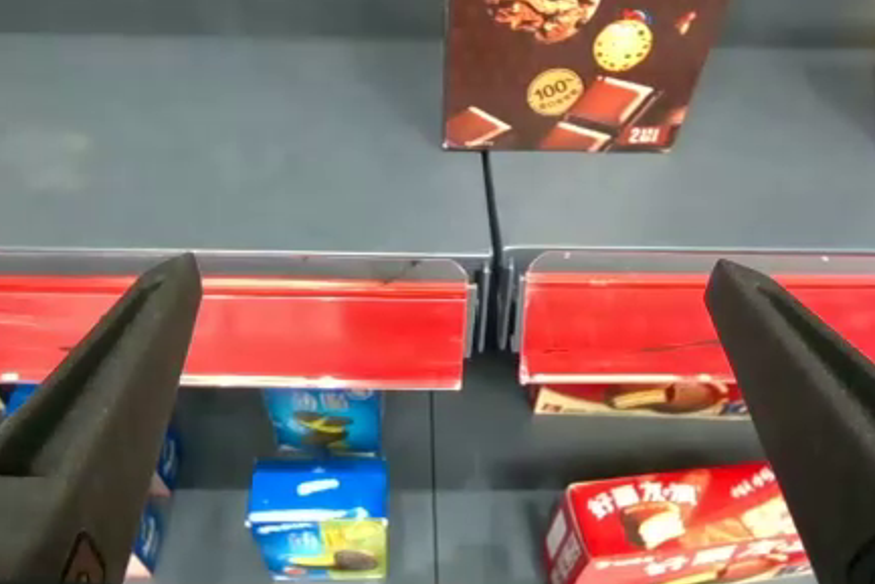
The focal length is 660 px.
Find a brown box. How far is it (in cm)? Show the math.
Pixel: (597, 37)
Endpoints: (447, 43), (710, 43)
Size in pixels = 710 - 447 = 263 px
Actual size ≈ 8.6 cm
Distance from the camera = focal length * actual size / size in pixels = 660 * 8.6 / 263 = 21.6 cm
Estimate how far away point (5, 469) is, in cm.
7.6
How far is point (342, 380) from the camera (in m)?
0.230
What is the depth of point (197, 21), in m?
0.322
